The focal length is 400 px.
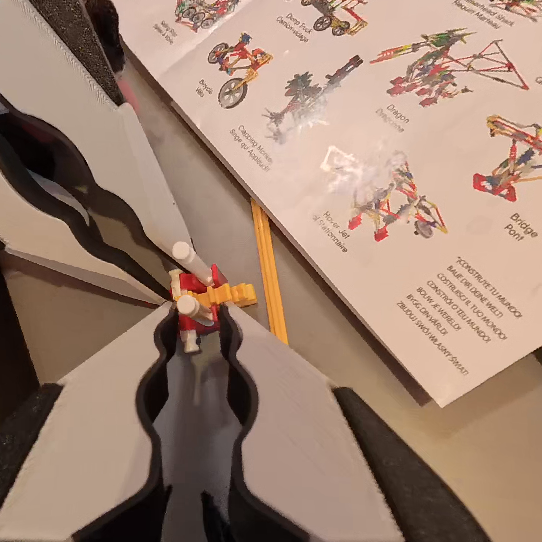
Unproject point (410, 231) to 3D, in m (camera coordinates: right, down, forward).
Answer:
(0.045, -0.011, 0.156)

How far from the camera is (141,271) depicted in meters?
0.156

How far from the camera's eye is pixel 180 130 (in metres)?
0.212

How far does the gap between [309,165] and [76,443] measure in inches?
5.39

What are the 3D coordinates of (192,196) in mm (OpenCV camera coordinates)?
(-40, -32, 195)

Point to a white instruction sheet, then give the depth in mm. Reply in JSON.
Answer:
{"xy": [447, 77], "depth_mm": 178}

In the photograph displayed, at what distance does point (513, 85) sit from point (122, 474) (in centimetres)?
17.9

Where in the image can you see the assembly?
(232, 294)

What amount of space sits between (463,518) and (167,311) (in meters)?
0.088

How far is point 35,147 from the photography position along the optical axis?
0.183 metres

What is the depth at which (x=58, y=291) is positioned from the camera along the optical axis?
18.4cm

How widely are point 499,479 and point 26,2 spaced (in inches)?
7.97

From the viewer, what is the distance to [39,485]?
5.8 centimetres

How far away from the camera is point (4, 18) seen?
120mm

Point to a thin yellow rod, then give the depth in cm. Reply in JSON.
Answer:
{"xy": [270, 274], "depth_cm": 16.8}

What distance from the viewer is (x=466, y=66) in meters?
0.178

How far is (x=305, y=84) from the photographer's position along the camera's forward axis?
0.189 m
